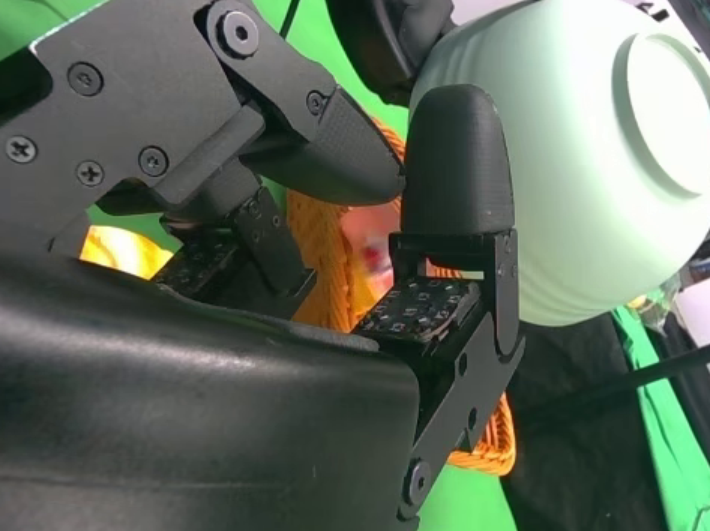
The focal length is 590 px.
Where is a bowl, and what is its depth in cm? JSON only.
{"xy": [599, 146], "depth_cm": 27.0}
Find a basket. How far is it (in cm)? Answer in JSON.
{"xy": [336, 243], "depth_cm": 37.2}
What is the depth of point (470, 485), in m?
0.521
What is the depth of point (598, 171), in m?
0.270
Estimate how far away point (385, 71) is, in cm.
32.5
